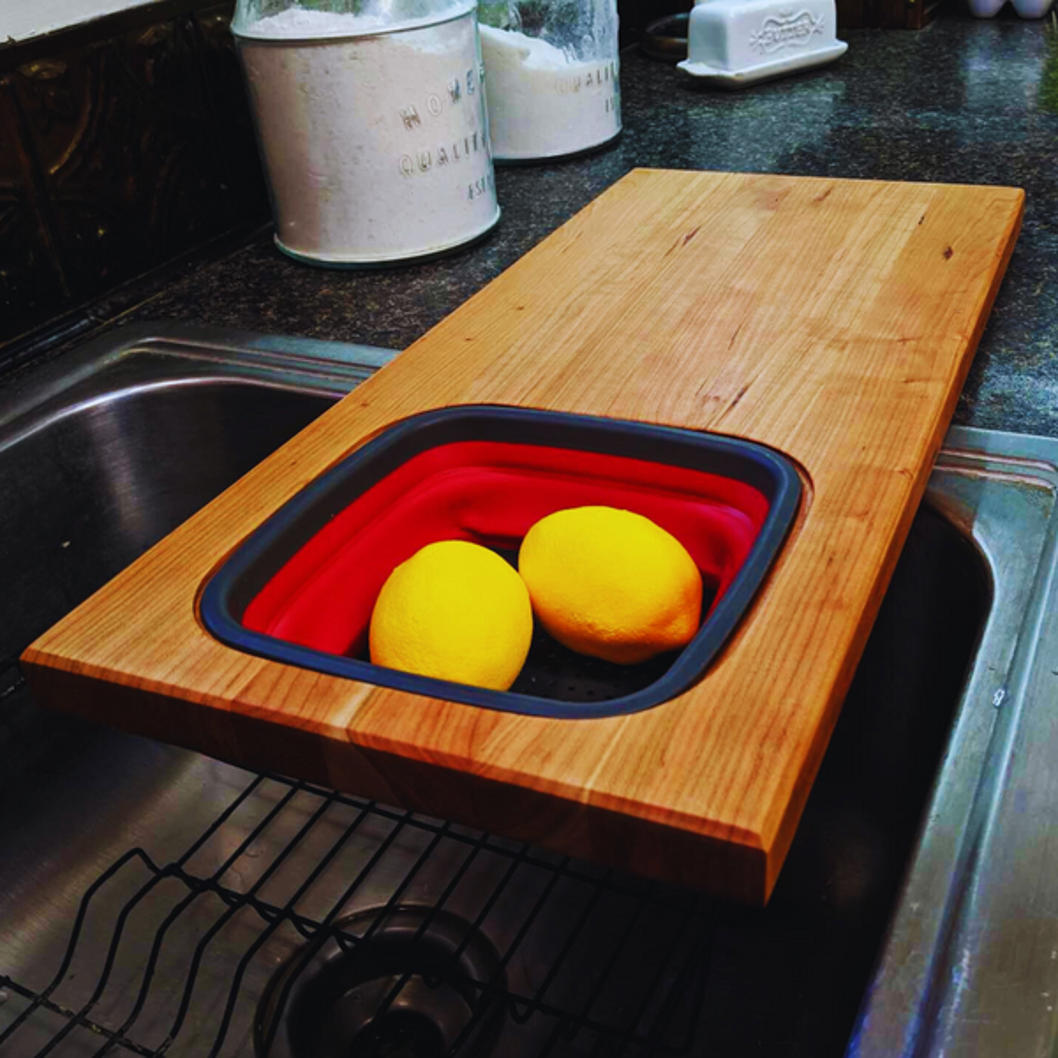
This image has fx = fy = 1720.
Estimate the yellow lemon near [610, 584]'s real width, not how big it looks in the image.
It's about 6.1 centimeters across.
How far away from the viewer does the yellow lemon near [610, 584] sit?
The yellow lemon near [610, 584] sits about 70.7 centimeters away.
